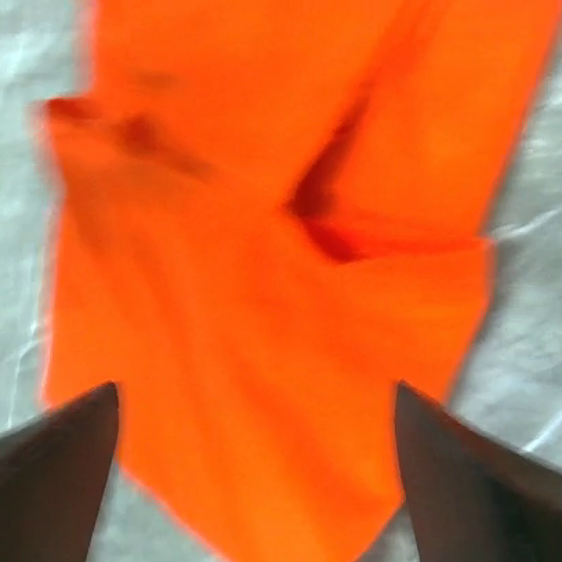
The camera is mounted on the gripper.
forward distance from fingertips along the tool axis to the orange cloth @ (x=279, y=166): 3.8 in
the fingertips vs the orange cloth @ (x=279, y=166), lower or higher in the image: lower
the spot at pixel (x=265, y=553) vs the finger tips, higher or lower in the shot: lower
